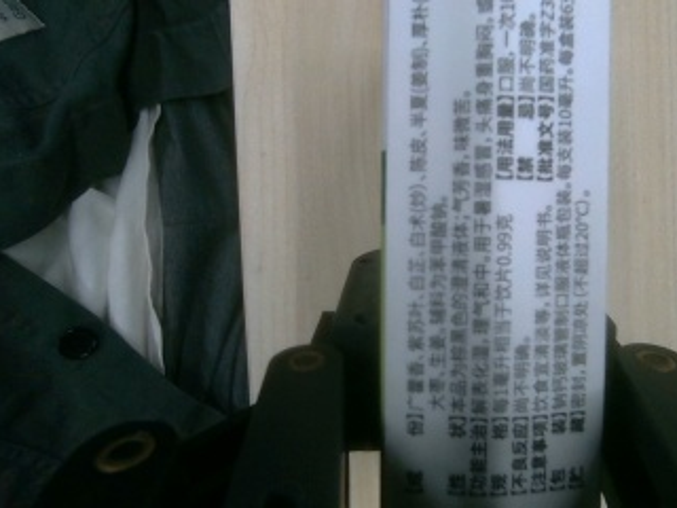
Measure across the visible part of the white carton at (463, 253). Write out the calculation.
True span ≈ 3.3 cm
Endpoints: (384, 252), (607, 255)
Span in pixels = sqrt((607 - 384)^2 + (255 - 252)^2) = 223 px
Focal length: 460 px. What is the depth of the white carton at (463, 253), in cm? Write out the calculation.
Depth = focal length * true span / span in pixels = 460 * 3.3 / 223 = 6.8 cm
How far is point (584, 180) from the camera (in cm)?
6.6
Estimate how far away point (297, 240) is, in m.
0.147
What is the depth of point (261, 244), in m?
0.146
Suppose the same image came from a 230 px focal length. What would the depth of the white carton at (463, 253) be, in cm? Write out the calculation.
Depth = focal length * true span / span in pixels = 230 * 3.3 / 223 = 3.4 cm
